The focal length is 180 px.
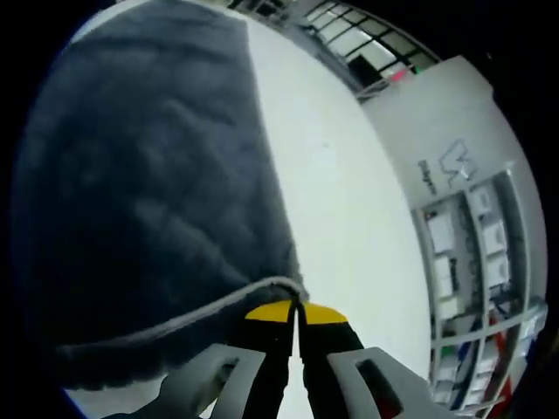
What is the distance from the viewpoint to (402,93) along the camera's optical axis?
6.003 ft

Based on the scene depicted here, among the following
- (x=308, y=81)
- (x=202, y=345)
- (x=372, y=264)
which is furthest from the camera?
(x=308, y=81)

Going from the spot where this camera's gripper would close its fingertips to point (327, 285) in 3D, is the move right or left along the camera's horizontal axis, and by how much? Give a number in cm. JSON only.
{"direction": "right", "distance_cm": 2.3}

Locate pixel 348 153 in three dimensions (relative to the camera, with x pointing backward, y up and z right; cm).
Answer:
(-32.9, 12.4, 10.9)

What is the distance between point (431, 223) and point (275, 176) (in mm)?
2042

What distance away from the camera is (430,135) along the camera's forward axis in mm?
1724

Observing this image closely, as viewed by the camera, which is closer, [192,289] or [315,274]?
[192,289]

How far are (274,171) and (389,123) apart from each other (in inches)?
105.51

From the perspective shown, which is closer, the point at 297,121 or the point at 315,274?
the point at 315,274

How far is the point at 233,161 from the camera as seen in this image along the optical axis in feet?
0.465

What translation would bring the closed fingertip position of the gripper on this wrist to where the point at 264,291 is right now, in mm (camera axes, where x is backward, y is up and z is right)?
(10, 6, -29)

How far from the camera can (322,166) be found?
0.238 metres

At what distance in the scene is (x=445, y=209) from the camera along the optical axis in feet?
5.530

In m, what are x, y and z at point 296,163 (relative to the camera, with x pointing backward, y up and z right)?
(-0.197, 0.060, 0.006)

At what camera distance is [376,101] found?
2.120m

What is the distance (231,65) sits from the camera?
0.178 metres

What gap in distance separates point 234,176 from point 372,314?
236mm

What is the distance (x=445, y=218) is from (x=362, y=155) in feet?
5.752

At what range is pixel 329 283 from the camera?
17.1 cm

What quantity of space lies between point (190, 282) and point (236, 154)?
10.6cm

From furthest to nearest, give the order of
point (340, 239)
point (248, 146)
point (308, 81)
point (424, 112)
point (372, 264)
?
point (424, 112) > point (308, 81) > point (372, 264) > point (340, 239) > point (248, 146)

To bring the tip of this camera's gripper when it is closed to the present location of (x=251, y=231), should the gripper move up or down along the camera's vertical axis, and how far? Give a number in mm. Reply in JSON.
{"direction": "up", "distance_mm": 46}

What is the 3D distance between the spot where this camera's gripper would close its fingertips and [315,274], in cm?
3.7

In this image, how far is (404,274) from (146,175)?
479 mm

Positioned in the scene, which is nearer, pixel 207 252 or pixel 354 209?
pixel 207 252

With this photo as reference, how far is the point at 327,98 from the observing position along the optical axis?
0.408 metres

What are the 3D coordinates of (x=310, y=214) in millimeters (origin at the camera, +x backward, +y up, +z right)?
(-185, 4, 19)
